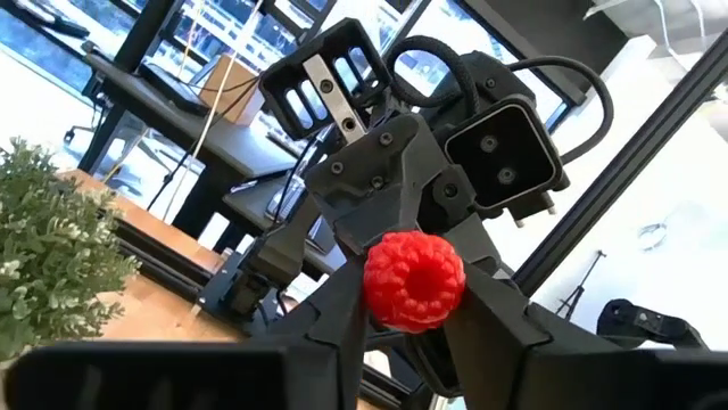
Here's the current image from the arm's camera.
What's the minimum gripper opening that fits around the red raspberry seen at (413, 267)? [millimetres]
24 mm
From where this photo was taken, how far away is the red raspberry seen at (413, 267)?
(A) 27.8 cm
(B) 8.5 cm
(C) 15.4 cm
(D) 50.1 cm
B
